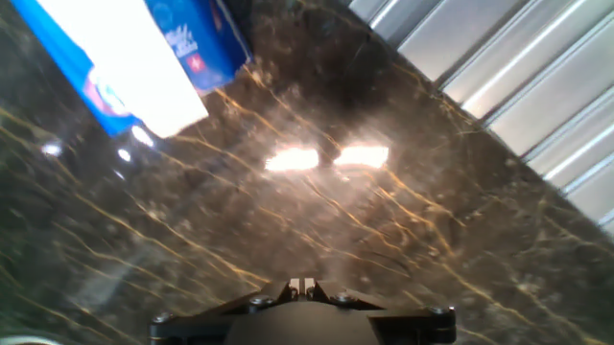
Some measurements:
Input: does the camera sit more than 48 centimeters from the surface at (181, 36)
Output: No.
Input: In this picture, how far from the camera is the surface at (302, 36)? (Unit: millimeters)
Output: The depth is 267 millimeters.
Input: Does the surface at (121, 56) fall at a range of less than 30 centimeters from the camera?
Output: Yes.
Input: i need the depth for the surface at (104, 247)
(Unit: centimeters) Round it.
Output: 37 centimeters or so.
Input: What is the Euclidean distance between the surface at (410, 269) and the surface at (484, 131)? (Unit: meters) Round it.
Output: Roughly 0.13 meters in a straight line.
